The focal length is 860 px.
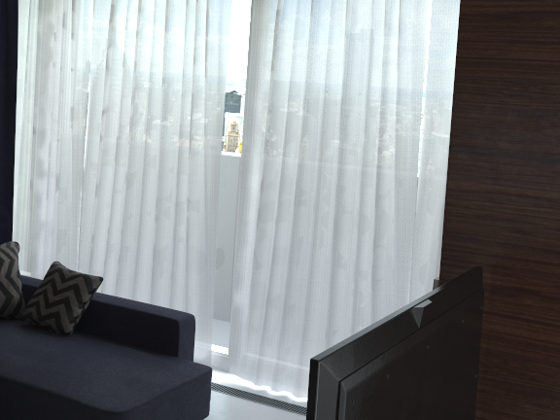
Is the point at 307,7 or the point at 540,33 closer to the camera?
the point at 540,33

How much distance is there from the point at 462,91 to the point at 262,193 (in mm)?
2393

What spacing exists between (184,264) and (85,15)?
1.84m

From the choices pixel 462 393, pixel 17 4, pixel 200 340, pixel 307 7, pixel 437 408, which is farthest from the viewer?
pixel 17 4

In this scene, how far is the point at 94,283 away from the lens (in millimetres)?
5070

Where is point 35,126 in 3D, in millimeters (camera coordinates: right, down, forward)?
(-1735, -588, 6016)

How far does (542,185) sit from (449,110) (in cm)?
193

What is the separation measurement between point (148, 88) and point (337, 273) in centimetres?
179

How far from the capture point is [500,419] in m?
2.93

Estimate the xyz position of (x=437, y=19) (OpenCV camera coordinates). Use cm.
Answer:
(85, -103, 460)

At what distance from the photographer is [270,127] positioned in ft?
16.6

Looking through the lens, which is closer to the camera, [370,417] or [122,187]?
[370,417]

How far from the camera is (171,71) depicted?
547cm

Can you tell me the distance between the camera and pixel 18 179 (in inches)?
243

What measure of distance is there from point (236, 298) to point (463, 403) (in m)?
2.83

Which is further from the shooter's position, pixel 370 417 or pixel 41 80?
pixel 41 80

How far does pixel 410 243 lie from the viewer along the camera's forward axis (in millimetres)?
4787

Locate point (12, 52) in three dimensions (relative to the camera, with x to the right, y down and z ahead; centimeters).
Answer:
(-192, -113, 603)

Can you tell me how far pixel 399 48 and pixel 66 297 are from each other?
238 cm

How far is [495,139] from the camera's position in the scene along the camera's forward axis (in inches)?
112

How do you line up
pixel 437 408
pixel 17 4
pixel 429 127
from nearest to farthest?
1. pixel 437 408
2. pixel 429 127
3. pixel 17 4

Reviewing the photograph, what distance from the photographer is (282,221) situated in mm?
5160

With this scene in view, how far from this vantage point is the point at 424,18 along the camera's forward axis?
15.2 ft
